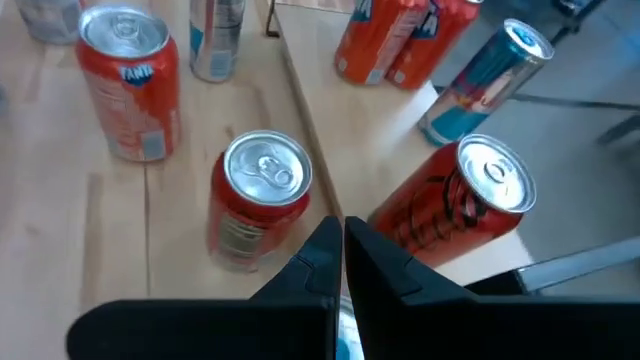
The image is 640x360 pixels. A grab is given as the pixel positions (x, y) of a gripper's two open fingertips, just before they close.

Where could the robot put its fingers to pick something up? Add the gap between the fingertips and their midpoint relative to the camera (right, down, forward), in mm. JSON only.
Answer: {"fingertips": [[196, 173], [317, 213]], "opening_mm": 85, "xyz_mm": [-40, 12, 218]}

